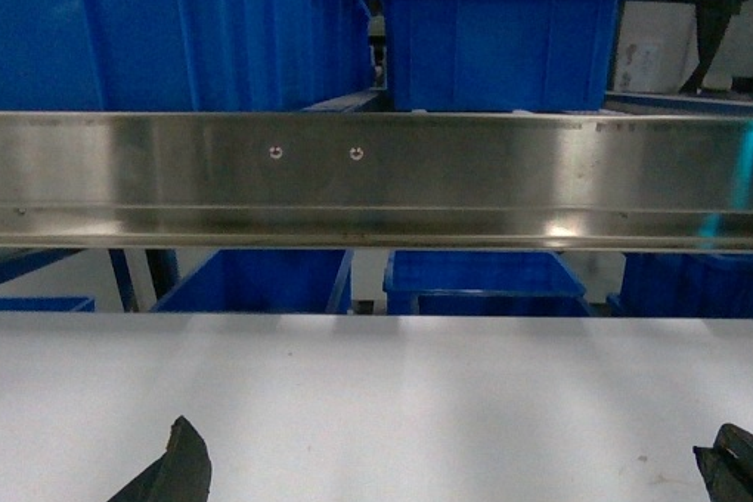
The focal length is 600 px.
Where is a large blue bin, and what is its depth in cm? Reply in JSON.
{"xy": [517, 45], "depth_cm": 84.4}
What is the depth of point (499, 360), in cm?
47.9
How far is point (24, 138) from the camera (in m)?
0.405
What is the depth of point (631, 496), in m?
0.360
